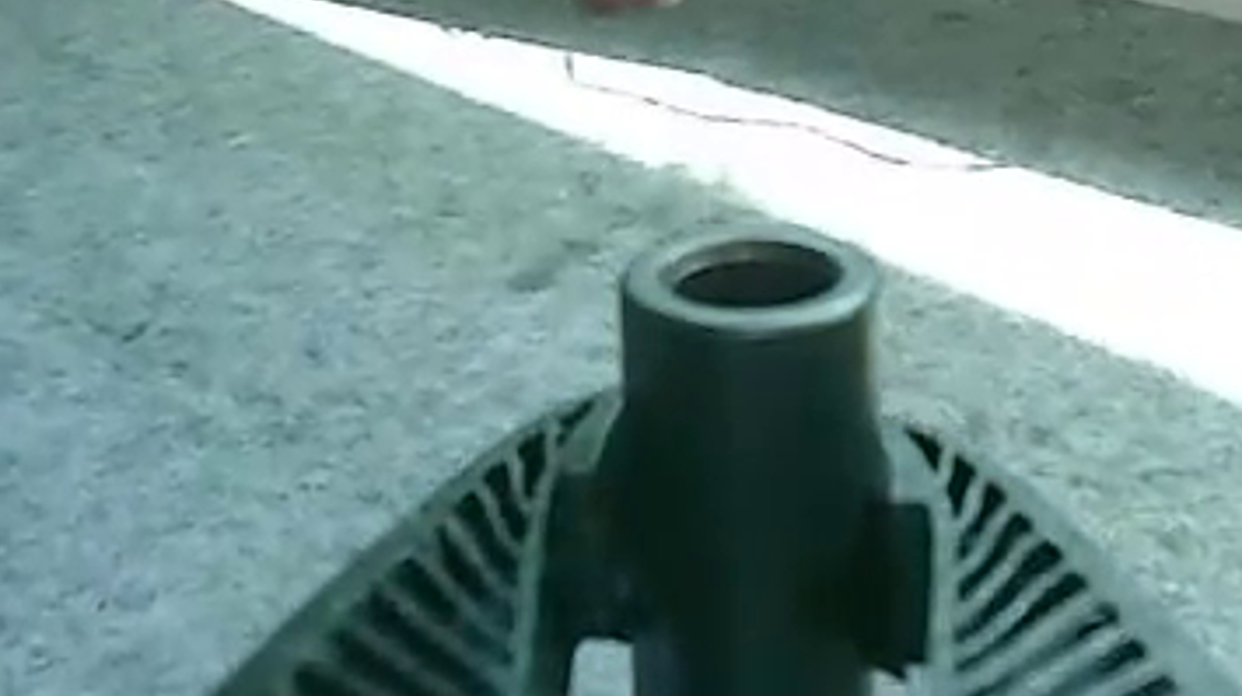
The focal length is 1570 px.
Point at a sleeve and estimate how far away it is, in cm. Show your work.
Location: (746, 473)
Edge pixels: (601, 505), (888, 487)
Apparent size = sqrt((888 - 601)**2 + (505 - 487)**2) = 288 px
Actual size ~ 2.1 cm
Distance from the camera = focal length * actual size / apparent size = 1570 * 2.1 / 288 = 11.4 cm
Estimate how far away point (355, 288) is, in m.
0.392
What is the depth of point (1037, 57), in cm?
49.1
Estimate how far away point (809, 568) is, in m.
0.113
